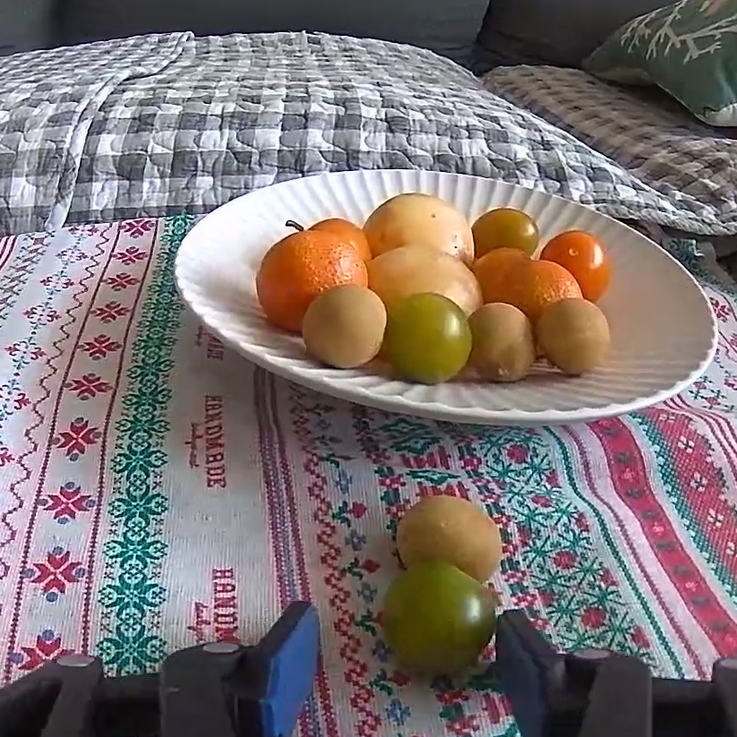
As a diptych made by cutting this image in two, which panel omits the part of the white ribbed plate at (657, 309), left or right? left
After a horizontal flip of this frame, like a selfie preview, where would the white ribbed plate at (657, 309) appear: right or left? left
